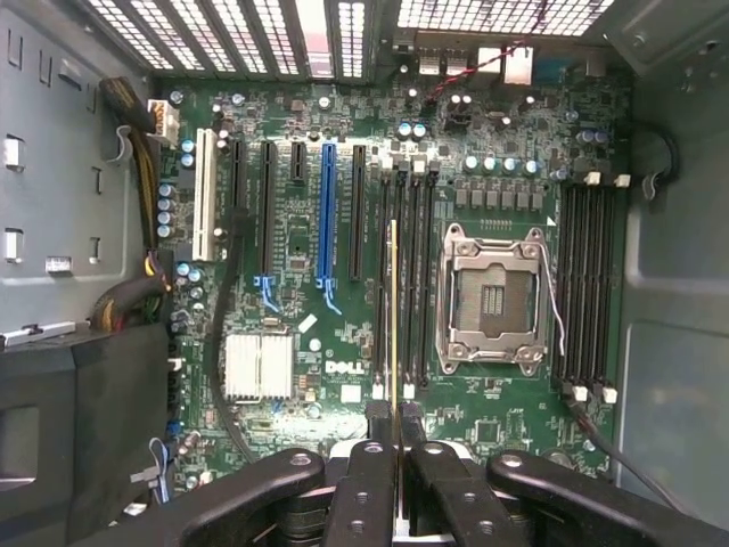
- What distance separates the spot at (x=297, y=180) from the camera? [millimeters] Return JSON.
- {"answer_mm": 301}
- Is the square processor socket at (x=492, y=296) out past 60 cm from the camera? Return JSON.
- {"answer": false}
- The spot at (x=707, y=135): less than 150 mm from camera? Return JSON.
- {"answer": false}
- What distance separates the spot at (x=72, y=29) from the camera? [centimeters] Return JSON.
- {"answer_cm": 21.8}
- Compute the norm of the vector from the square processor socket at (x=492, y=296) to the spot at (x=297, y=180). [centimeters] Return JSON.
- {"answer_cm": 15.4}
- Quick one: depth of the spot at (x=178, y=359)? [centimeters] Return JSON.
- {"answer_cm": 30.5}
